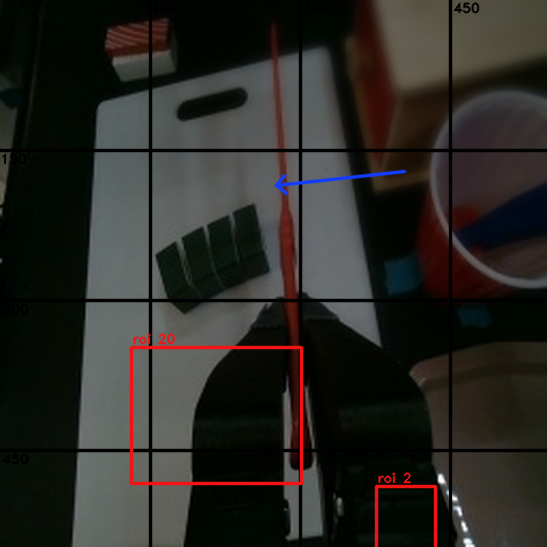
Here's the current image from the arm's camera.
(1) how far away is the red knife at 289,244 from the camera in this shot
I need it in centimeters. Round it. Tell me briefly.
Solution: 13 centimeters from the camera.
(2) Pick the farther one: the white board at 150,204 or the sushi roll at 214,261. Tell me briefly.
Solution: The farther one is the white board.
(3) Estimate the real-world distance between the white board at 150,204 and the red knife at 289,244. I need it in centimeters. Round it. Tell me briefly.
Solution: Around 26 centimeters, point to point.
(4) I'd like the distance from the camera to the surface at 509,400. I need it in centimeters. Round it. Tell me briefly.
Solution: 26 centimeters.
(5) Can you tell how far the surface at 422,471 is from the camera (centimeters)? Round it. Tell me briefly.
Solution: 7 centimeters or so.
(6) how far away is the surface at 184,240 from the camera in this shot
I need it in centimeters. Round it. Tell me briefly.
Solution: Estimated at 29 centimeters.
